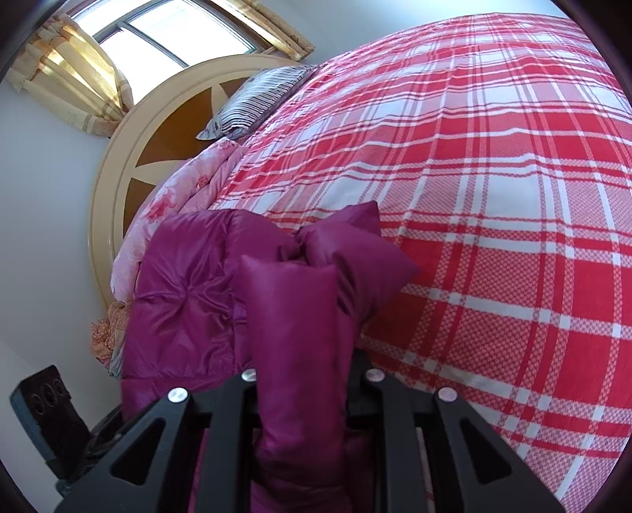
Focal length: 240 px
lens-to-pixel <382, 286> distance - 111 millimetres
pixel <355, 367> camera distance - 88 millimetres
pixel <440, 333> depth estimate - 107 millimetres
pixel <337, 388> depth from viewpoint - 69 millimetres
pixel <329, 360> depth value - 69 millimetres
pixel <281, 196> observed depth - 319 millimetres
